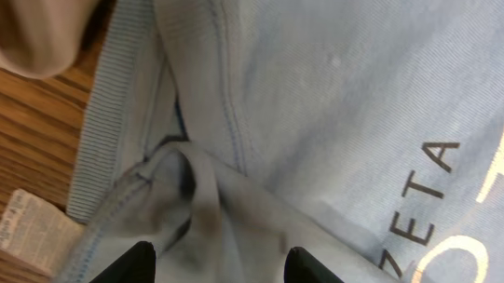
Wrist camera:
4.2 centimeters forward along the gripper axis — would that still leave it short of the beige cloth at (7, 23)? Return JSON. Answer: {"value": false}
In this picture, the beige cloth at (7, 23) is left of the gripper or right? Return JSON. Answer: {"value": "left"}
